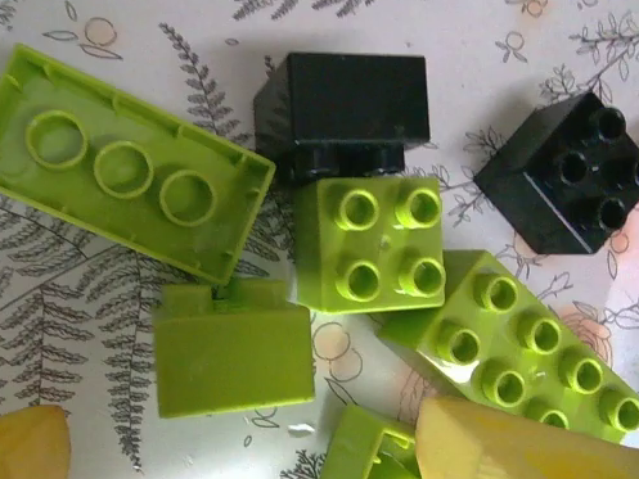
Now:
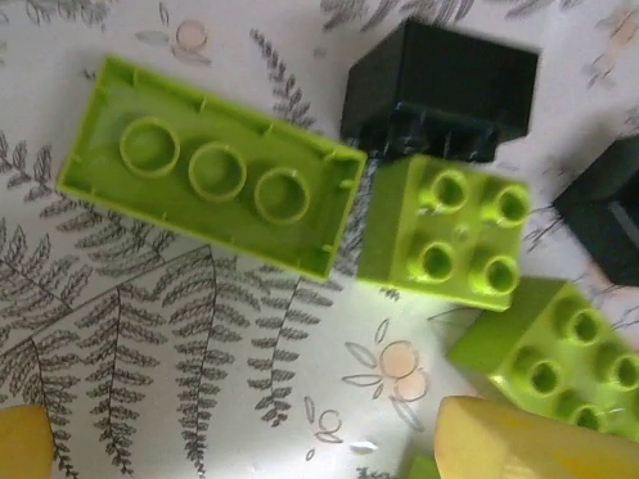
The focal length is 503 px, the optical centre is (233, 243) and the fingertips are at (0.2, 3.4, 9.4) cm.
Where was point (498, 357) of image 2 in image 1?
[420, 331]
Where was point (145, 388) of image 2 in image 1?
[75, 385]
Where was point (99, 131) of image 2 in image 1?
[11, 126]
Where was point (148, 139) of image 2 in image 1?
[58, 134]
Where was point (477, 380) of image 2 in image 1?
[408, 356]
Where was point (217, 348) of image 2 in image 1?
[146, 341]
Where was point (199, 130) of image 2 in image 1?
[108, 125]
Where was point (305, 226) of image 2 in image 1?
[212, 228]
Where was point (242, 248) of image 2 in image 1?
[150, 250]
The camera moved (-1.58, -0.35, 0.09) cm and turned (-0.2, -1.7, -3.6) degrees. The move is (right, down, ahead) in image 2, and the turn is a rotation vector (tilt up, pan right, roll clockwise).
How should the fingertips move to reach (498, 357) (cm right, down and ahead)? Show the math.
Same point in image 1: (420, 331)
Lens distortion: small
With the camera's turn undone = (420, 331) rotated by (0.2, 1.7, 3.6) degrees = (431, 342)
Shift in x = 431 − 498 = -67 px
Pixels from centre = 431 − 233 = 198 px
Depth = (focal length × move right − pixels from centre × move ahead) / shift = (503 × (-1.58) − 198 × 0.09) / (-67) = (-794.74 − 17.82) / (-67) = -812.56 / (-67) = 12.1 cm
Right of the camera = (x − centre x) × depth / focal length = (498 − 233) × 12.1 / 503 = 6.4 cm
Down from the camera = (y − centre y) × depth / focal length = (357 − 243) × 12.1 / 503 = 2.7 cm
From the fingertips = (right, down, depth) − fingertips = (6.4, 2.7, 12.1) − (0.2, 3.4, 9.4) = (6.2, -0.7, 2.7) cm
Between the fingers? no
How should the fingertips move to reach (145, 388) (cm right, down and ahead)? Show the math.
Same point in image 1: (75, 385)
Lens distortion: small
With the camera's turn undone = (75, 385) rotated by (0.2, 1.7, 3.6) degrees = (83, 372)
Shift in x = 83 − 145 = -62 px
Pixels from centre = 83 − 233 = -150 px
Depth = (focal length × move right − pixels from centre × move ahead) / shift = (503 × (-1.58) − (-150) × 0.09) / (-62) = (-794.74 − (-13.5)) / (-62) = -781.24 / (-62) = 12.6 cm
Right of the camera = (x − centre x) × depth / focal length = (145 − 233) × 12.6 / 503 = -2.2 cm
Down from the camera = (y − centre y) × depth / focal length = (388 − 243) × 12.6 / 503 = 3.6 cm
From the fingertips = (right, down, depth) − fingertips = (-2.2, 3.6, 12.6) − (0.2, 3.4, 9.4) = (-2.4, 0.2, 3.2) cm
Between the fingers? no
